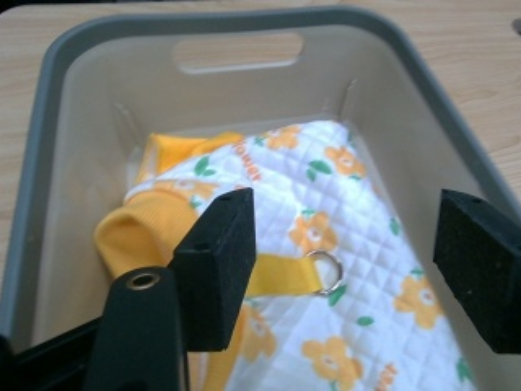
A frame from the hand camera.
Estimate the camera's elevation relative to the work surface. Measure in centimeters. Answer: ~20.8 centimetres.
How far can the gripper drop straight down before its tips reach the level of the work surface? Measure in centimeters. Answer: ~11.0 centimetres.
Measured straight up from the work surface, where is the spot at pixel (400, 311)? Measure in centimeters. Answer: ~3.3 centimetres.
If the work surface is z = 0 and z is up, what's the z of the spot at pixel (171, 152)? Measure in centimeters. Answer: ~2.8 centimetres.
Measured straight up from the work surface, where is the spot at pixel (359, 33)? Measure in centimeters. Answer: ~7.4 centimetres.
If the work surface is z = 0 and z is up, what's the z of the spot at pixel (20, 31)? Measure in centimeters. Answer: ~0.0 centimetres.
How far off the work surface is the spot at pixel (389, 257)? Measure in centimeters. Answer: ~3.5 centimetres.
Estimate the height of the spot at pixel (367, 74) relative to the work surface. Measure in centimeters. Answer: ~5.0 centimetres.
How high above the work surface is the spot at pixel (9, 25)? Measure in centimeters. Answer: ~0.0 centimetres.
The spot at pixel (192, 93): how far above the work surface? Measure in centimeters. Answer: ~3.7 centimetres.
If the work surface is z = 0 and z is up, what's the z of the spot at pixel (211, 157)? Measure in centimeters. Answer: ~3.8 centimetres.
